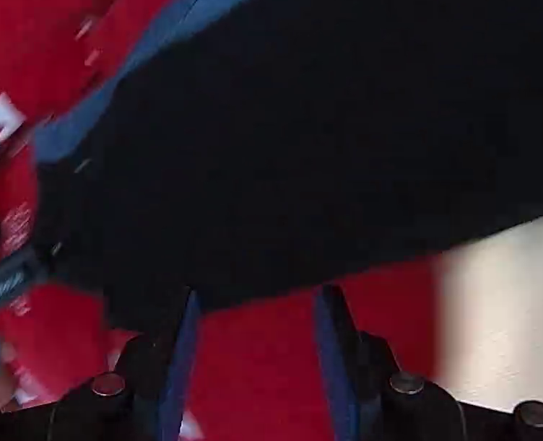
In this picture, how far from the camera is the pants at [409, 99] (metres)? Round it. About 0.15 m.
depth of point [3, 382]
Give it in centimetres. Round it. That's 24 cm.
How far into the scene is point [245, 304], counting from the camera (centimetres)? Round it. 23 cm, roughly.
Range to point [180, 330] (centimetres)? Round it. It's about 10 cm away.
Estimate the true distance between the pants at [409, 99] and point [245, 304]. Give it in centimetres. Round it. It's about 13 cm.
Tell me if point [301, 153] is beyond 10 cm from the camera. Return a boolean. True
